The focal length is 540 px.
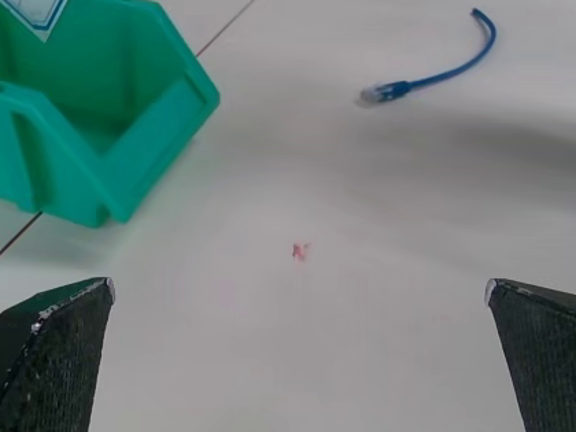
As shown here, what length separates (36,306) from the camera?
0.245ft

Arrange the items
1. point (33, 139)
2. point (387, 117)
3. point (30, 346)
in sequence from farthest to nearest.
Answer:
point (387, 117) > point (33, 139) > point (30, 346)

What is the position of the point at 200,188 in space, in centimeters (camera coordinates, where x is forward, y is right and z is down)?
(30.0, -4.8, -1.5)

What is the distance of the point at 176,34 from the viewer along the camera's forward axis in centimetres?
29.4

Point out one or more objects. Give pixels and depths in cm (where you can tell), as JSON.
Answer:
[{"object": "bin", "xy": [17, 118], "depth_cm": 22.4}, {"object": "blue cable", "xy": [439, 77]}]

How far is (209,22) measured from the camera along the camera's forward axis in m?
0.456

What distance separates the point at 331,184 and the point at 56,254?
15.2 cm

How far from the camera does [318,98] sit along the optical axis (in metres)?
0.383

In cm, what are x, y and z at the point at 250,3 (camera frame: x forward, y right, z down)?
(49.4, -3.4, -18.8)

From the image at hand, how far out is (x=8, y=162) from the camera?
24.4 cm

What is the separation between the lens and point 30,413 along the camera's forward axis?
0.063 meters

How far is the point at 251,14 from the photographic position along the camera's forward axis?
47.6 centimetres

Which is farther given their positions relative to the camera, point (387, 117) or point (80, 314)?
point (387, 117)

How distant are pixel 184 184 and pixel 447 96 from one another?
21.2 centimetres

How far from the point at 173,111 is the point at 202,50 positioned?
0.143 meters

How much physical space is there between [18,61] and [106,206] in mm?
137

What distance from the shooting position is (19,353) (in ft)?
0.207

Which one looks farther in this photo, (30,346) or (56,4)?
(56,4)
